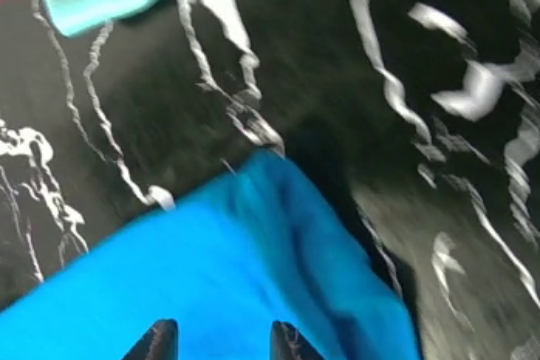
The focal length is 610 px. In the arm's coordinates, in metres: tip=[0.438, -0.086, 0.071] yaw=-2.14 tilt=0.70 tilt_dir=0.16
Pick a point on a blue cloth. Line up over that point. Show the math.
Blue cloth: pixel (251, 254)
Going straight down, the gripper lands at: (301, 265)
Error right in the image: about -0.016 m
Error up in the image: about 0.001 m
Image right, in the arm's axes = (cos(yaw), sin(yaw)) = (cos(-2.14), sin(-2.14)) = (-0.539, -0.842)
Image up, in the arm's axes = (-sin(yaw), cos(yaw)) = (0.842, -0.539)
Move = error right * image right + error up * image up = -0.016 * (-0.539, -0.842) + 0.001 * (0.842, -0.539) = (0.009, 0.013) m
Target = tip + move = (0.438, -0.086) + (0.009, 0.013) = (0.447, -0.073) m
Distance to move = sqrt(0.009^2 + 0.013^2) = 0.016 m
Lined up before moving (within 0.02 m)? 0.016 < 0.02, so yes
